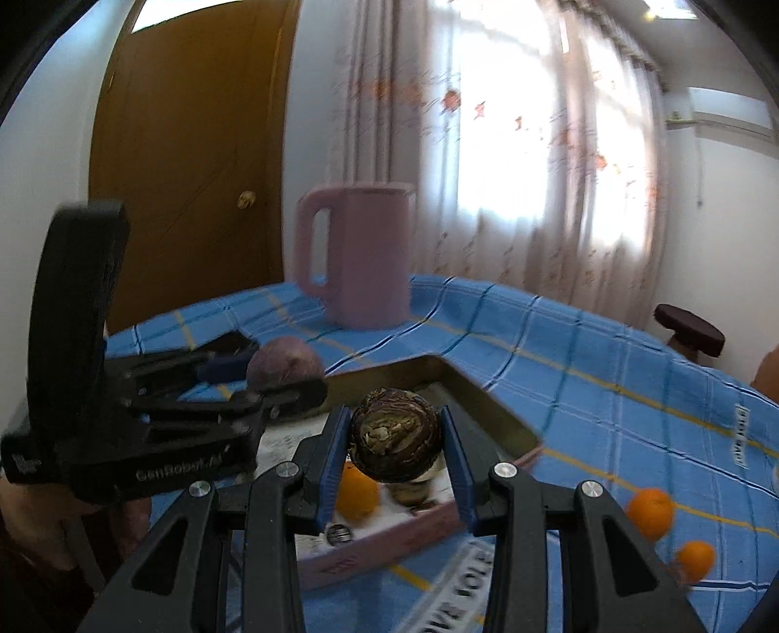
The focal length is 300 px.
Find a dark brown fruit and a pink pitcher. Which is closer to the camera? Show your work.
Dark brown fruit: pixel (396, 427), depth ≈ 10.4 cm
Pink pitcher: pixel (366, 293), depth ≈ 42.7 cm
Compare the depths: 10.4 < 42.7
Closer: dark brown fruit
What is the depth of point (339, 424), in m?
0.10
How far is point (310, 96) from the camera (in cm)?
75.2
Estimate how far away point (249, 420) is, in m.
0.11
